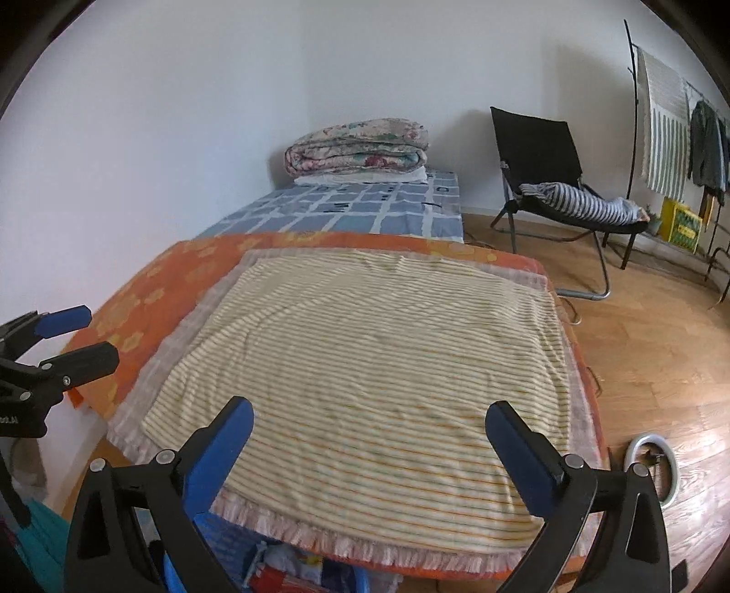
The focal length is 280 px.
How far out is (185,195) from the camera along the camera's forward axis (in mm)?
867

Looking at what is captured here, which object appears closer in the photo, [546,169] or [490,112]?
[546,169]

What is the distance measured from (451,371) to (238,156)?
134.9 cm

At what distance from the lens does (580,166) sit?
107.5 centimetres

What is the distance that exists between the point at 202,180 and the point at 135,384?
960 mm

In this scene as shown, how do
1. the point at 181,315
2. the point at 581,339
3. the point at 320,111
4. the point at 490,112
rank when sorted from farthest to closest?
the point at 320,111 > the point at 490,112 > the point at 581,339 > the point at 181,315

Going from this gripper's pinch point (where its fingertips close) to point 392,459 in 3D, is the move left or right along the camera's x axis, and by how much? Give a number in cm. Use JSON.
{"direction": "right", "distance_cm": 2.4}

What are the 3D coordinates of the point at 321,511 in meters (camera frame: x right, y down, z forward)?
(-0.042, 0.179, 0.212)

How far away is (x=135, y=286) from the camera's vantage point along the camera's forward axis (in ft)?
2.061

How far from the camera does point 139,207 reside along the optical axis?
0.679 metres

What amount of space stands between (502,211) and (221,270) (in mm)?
1195

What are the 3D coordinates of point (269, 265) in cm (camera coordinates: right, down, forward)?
(-20.2, -10.7, 55.3)

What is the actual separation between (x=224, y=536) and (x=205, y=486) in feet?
0.754

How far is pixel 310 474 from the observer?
24.2 cm

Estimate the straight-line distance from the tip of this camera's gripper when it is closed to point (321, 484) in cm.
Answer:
16.9

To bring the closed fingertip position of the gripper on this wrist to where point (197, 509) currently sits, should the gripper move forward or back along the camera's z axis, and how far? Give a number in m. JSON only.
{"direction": "back", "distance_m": 0.074}

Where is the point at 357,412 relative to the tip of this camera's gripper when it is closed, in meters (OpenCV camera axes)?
(-0.011, 0.067, 0.166)

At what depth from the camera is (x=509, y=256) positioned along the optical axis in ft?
1.984

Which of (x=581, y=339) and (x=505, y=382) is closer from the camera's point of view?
(x=505, y=382)

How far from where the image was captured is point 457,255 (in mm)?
593

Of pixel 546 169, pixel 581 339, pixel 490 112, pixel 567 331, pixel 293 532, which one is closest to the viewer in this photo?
pixel 293 532

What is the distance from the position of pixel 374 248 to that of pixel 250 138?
3.626ft

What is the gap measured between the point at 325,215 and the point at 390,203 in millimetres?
239

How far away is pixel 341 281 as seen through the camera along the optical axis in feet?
1.613

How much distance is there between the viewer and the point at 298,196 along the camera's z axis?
1.160 m

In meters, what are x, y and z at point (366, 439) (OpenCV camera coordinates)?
(-0.001, 0.125, 0.270)

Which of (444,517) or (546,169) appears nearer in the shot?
(444,517)
